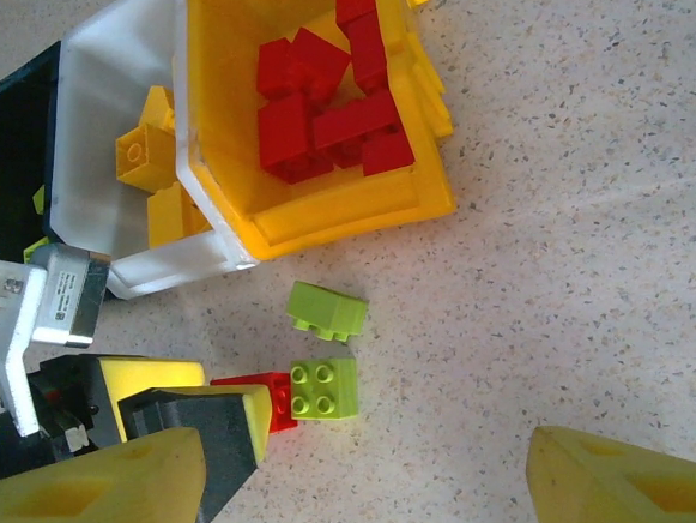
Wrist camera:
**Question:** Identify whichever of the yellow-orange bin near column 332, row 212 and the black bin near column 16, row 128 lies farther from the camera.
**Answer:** The black bin

